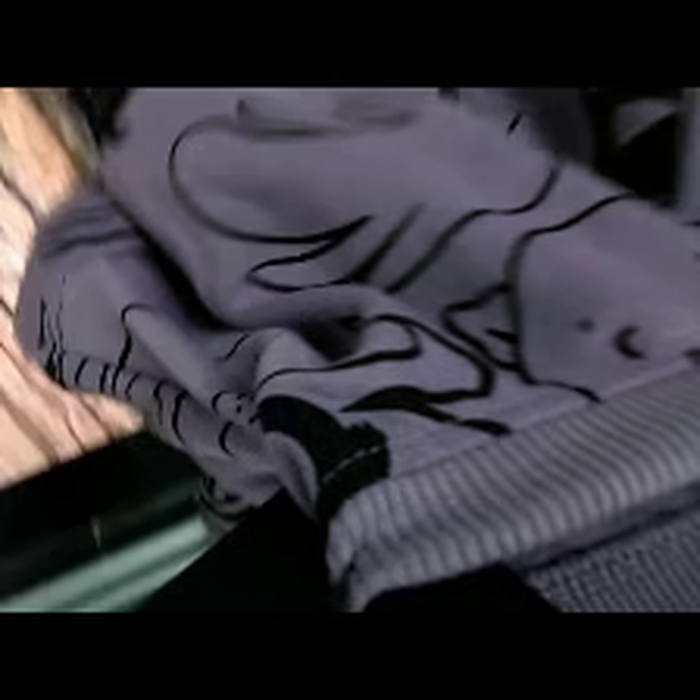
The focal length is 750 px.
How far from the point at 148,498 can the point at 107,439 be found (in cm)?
4.2

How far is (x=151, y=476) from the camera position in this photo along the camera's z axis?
0.407 metres

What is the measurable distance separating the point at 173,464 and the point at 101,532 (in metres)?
0.054

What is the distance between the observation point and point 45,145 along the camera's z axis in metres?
0.343

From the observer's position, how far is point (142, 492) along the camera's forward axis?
40.8cm

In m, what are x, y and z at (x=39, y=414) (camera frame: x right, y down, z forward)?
(-0.145, 0.027, 0.379)

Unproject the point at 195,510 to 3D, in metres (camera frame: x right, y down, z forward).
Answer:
(-0.074, 0.084, 0.419)

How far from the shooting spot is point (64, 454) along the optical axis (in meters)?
0.388

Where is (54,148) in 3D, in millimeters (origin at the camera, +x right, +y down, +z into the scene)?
(-125, -98, 344)

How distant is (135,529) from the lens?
0.413 m

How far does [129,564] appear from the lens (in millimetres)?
417

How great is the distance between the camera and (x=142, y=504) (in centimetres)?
41.0

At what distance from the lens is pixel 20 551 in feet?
1.308

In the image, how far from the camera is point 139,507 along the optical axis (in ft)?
1.345
